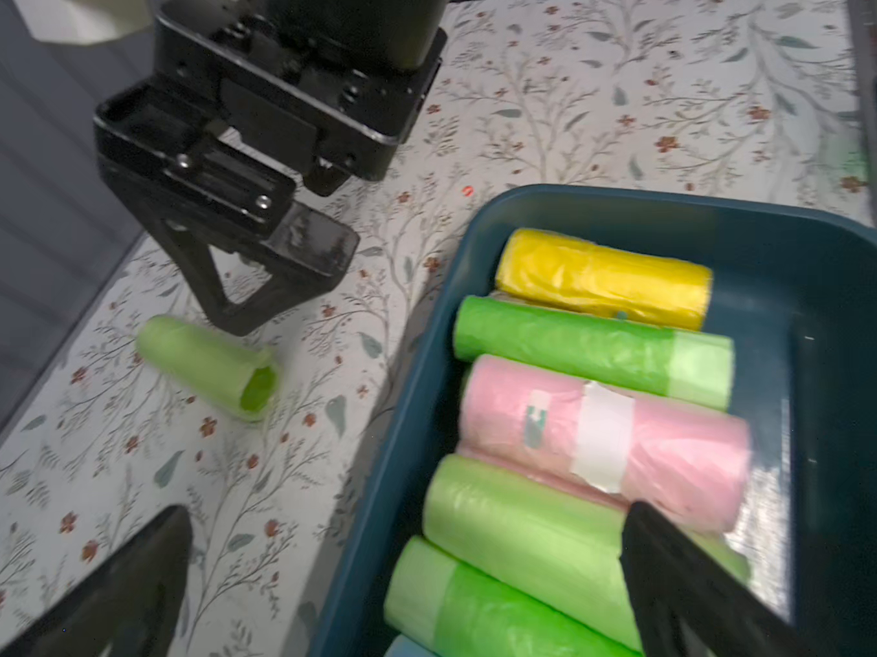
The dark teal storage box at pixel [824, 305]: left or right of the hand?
right
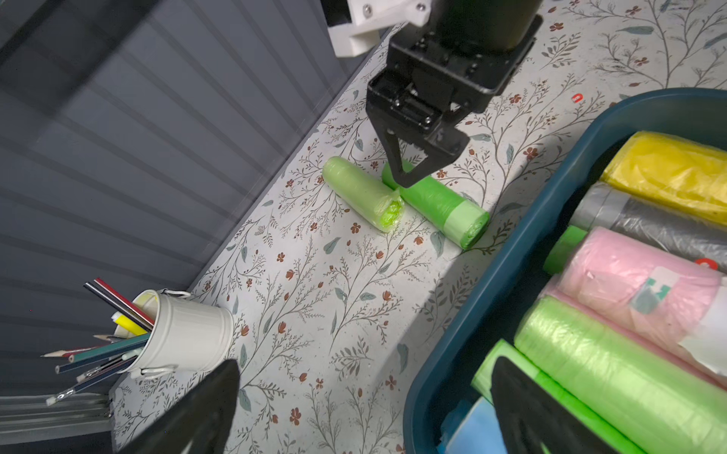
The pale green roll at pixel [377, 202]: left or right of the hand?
right
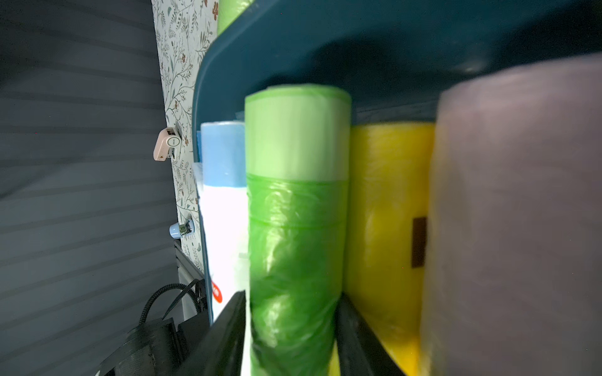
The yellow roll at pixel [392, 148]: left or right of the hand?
right
